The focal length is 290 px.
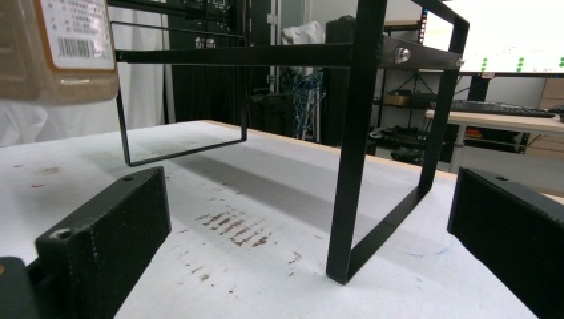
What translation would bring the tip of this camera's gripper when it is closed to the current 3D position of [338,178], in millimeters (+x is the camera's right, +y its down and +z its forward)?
(25, 5, 61)

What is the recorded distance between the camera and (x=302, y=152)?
46.6 centimetres

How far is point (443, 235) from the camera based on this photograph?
0.243 m

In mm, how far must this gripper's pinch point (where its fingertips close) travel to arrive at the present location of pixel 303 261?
117

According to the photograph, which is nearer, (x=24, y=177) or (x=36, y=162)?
(x=24, y=177)

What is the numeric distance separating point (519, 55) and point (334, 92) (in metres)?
1.067

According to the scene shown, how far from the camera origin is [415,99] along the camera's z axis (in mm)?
1964

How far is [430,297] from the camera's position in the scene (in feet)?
0.583

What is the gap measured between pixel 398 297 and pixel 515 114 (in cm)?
132.8

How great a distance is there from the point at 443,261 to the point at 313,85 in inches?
76.93

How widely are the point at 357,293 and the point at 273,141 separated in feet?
1.228

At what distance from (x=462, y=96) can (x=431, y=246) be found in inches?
95.52

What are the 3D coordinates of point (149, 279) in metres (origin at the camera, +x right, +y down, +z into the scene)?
(-0.086, 0.079, 0.188)

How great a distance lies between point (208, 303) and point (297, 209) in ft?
0.436

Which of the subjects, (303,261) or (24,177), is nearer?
(303,261)

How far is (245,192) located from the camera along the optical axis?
32.0 cm

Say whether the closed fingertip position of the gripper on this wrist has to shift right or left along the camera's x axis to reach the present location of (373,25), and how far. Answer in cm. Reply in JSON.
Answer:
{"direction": "right", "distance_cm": 3.8}

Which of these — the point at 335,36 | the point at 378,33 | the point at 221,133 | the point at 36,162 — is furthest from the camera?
the point at 335,36

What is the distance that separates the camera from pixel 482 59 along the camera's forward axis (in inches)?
52.04

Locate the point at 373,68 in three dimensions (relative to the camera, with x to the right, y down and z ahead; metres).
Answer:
(0.048, -0.047, 0.150)

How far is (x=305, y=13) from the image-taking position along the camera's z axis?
8.365 feet

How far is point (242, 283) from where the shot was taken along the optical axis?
186 mm

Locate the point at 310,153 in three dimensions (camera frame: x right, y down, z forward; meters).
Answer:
(0.046, -0.009, 0.462)

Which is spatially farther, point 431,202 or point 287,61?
point 431,202

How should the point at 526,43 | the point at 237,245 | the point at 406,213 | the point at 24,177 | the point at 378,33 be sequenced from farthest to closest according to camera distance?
the point at 526,43, the point at 24,177, the point at 406,213, the point at 237,245, the point at 378,33

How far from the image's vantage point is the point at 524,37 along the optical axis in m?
1.218

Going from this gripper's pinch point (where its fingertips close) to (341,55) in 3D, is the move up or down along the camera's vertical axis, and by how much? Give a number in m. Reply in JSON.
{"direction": "up", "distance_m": 0.067}
